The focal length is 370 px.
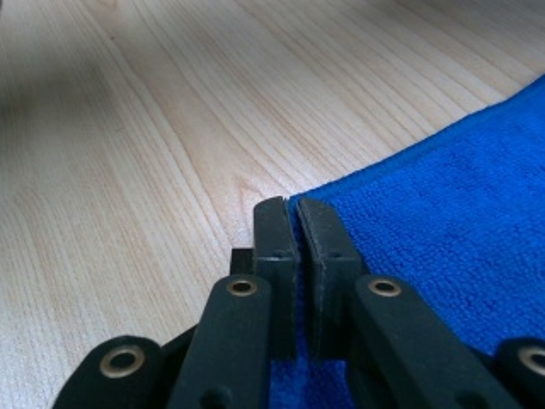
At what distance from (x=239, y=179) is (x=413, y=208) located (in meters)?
0.062

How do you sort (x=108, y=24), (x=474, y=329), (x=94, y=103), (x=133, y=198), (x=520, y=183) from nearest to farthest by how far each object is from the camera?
(x=474, y=329)
(x=520, y=183)
(x=133, y=198)
(x=94, y=103)
(x=108, y=24)

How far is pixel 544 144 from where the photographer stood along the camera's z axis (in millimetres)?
121

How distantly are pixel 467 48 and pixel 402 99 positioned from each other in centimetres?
4.5

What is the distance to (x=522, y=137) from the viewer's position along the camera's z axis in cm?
12.4

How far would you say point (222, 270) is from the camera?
4.80 inches

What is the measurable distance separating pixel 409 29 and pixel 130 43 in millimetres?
138

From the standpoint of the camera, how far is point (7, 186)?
0.143 meters

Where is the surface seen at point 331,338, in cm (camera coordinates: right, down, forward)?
(1.2, 2.8, 7.8)

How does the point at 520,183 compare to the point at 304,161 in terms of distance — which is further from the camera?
the point at 304,161

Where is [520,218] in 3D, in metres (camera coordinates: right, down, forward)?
(0.066, 0.004, 0.101)

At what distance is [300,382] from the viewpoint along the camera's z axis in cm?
8.5

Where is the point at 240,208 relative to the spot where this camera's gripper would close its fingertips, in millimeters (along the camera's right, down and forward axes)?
(-16, -5, 21)

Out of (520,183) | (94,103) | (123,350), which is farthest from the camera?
(94,103)

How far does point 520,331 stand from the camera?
0.290 ft

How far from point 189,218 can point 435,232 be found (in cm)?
8.0

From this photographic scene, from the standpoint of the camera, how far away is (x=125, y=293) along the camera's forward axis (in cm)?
11.9

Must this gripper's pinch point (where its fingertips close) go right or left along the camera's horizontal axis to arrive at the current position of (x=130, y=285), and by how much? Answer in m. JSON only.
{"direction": "left", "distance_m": 0.051}

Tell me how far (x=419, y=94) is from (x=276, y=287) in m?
0.118

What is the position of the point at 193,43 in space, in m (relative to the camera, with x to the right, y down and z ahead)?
(-0.039, -0.080, 0.182)

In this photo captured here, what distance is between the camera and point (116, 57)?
0.588 feet

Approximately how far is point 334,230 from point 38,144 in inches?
5.37

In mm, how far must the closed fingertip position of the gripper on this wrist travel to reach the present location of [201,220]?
35

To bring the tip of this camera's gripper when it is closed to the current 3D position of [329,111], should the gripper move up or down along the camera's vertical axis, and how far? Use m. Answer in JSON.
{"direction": "up", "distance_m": 0.045}

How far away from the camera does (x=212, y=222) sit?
5.15 inches

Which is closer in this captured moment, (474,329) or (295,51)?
(474,329)
